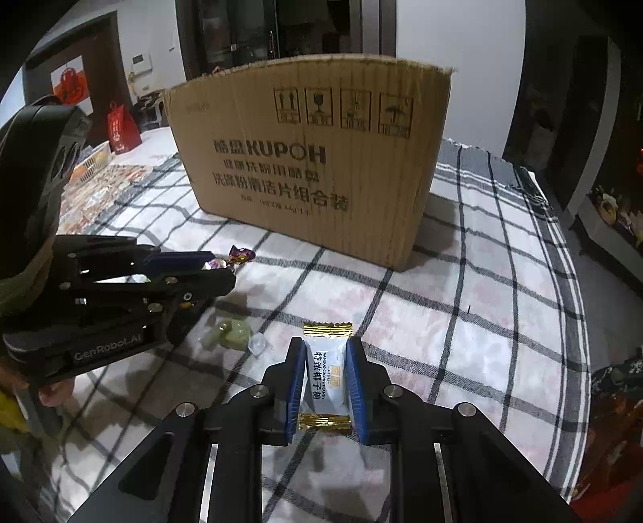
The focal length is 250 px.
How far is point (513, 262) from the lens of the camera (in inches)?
7.65

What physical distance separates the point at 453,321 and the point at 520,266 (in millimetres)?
112

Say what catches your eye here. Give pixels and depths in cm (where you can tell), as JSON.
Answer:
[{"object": "red bag", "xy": [121, 129]}, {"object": "pale green wrapped candy", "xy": [231, 334], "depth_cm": 15.6}, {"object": "floor", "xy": [608, 324]}]

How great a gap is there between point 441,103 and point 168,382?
0.237m

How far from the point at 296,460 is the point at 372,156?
17.7cm

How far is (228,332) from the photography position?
157mm

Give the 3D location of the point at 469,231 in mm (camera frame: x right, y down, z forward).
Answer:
(149, -47, 223)

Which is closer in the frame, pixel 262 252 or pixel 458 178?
pixel 262 252

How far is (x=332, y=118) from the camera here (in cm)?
11.7

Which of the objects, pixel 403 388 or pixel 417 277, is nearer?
pixel 403 388

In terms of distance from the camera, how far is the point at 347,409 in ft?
0.355

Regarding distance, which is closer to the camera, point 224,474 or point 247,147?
point 224,474

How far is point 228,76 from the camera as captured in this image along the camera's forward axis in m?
0.113

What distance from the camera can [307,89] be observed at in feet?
0.353

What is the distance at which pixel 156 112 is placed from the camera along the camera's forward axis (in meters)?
1.346

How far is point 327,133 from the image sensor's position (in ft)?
0.413

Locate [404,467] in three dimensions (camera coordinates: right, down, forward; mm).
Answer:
(19, 46, 45)

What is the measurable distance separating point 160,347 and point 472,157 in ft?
1.674
